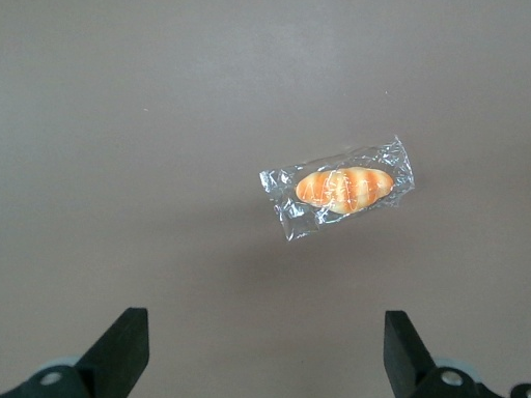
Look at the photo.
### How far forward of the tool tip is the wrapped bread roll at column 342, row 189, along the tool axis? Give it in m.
About 0.381 m.

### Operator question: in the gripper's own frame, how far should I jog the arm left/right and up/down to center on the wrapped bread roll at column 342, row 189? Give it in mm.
Right: 81 mm / down: 41 mm.

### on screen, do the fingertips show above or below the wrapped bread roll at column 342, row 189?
Below.

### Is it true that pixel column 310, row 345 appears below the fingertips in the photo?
Yes.

